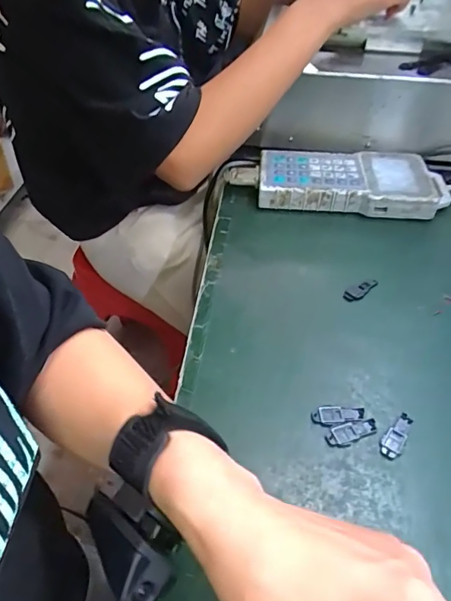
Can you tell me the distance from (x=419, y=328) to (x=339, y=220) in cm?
17.8

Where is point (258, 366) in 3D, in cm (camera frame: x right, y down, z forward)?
(2.8, 5.6, 39.5)

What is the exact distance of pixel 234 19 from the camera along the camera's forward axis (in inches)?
33.87

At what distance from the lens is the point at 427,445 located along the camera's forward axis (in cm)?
33.7

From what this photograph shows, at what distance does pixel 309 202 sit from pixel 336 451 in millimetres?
297

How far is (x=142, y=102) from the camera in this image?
48.5 centimetres

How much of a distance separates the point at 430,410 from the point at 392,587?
0.664 feet

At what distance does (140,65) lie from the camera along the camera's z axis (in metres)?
0.48

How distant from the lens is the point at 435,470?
1.066ft

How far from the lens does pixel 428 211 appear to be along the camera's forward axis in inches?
20.46

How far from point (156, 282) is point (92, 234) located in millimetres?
134

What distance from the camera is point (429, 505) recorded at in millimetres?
311

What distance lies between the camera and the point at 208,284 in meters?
0.45

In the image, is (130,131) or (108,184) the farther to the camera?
(108,184)

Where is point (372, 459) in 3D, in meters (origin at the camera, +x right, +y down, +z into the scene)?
(0.105, 0.114, 0.330)

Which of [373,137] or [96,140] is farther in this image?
[373,137]

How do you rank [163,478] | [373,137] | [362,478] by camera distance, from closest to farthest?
[163,478]
[362,478]
[373,137]

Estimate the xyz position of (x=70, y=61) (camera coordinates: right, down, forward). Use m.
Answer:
(-0.169, -0.261, 0.502)

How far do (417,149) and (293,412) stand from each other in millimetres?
415

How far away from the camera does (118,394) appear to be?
0.28 m

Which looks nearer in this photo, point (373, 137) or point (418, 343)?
point (418, 343)

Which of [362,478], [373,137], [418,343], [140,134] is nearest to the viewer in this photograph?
[362,478]

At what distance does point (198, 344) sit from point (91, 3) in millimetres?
368
